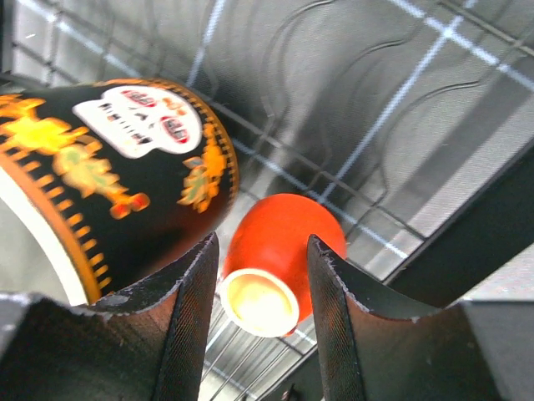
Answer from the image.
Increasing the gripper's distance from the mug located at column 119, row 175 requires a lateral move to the right.
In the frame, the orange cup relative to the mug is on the right.
